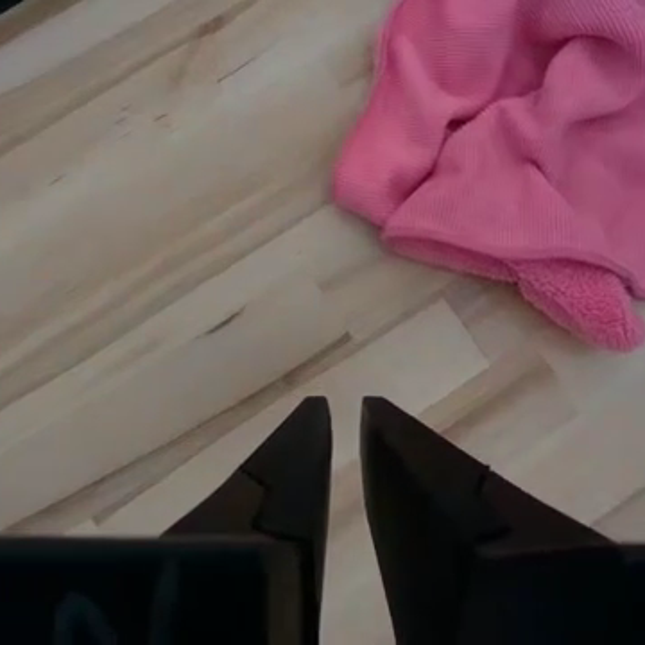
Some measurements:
Prompt: Which side of the fingers is the pink cloth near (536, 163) on, and how far over in cm? A rough figure will do. Reply in plain English.
Response: Roughly 10 cm to the right.

Prompt: Looking at the wrist camera feed, what's the up/down separation between the pink cloth and the gripper's pointing line in cm? A rough figure will do. Reply in plain English.
Response: Approximately 4 cm up.

Prompt: Does the TCP fall short of the pink cloth after 30 cm along its heading? Answer yes or no.
Response: No.

